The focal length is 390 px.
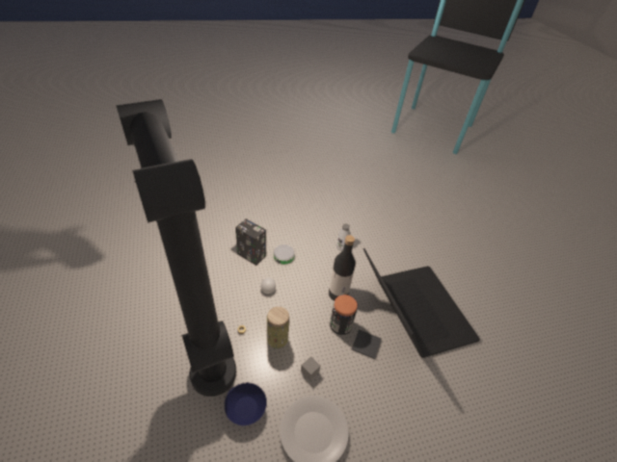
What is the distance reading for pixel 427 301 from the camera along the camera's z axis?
1.45 m

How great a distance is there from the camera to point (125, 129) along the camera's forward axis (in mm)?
994

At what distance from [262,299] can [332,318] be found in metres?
0.27

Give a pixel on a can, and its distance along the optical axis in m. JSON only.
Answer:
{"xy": [283, 254], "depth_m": 1.531}

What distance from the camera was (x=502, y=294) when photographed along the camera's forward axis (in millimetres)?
1515

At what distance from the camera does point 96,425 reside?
107.5 cm

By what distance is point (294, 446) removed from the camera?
106.7cm

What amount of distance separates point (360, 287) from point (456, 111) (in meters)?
1.72

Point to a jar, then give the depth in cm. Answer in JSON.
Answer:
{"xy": [278, 327], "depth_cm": 119.0}

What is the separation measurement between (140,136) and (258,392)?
78.3cm

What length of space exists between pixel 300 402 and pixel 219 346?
0.31 metres

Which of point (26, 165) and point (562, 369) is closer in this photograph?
point (562, 369)

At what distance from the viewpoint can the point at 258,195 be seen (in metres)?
1.83

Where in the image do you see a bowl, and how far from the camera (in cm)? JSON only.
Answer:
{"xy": [245, 403], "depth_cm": 114.3}

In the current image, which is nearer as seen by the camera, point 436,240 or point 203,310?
point 203,310

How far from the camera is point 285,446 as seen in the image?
1.06m

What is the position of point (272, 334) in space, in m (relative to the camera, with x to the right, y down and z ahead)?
(-0.114, 0.326, 1.219)

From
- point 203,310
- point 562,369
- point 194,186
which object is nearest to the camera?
point 194,186

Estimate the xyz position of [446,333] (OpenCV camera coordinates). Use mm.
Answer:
(484, 359, 1354)

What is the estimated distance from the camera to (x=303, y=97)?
258.5 cm
